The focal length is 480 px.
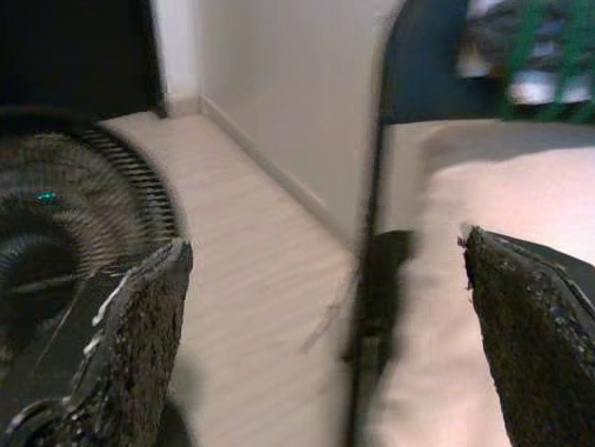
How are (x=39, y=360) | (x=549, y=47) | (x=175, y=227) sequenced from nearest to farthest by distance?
(x=39, y=360) → (x=549, y=47) → (x=175, y=227)

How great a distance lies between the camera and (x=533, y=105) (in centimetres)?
47.6

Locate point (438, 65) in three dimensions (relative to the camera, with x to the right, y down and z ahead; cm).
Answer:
(13.6, -15.3, 46.6)

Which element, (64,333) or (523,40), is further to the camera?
(523,40)

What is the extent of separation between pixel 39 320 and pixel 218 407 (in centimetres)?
47.0

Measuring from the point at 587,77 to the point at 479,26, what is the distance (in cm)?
10.9

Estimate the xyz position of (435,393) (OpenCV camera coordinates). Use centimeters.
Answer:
(8.8, 10.8, 31.3)

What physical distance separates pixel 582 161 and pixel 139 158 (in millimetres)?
444

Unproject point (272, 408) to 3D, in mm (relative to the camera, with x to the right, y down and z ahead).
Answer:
(-47, 339, 891)

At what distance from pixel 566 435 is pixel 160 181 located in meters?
0.53

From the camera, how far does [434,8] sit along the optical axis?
0.45 meters

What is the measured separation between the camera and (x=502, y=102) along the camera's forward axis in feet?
1.58

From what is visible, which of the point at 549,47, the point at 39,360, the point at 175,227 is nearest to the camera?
the point at 39,360

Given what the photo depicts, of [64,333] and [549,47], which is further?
[549,47]

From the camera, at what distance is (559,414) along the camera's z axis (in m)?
0.07

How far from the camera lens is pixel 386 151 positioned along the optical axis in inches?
19.52

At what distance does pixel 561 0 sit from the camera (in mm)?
415

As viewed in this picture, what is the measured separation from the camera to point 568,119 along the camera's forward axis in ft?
1.59

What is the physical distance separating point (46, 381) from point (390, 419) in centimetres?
29.5

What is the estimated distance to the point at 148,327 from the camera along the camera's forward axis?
0.262ft

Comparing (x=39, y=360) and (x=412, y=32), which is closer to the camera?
(x=39, y=360)

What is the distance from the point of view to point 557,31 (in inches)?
16.63

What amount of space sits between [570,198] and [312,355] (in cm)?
65.8
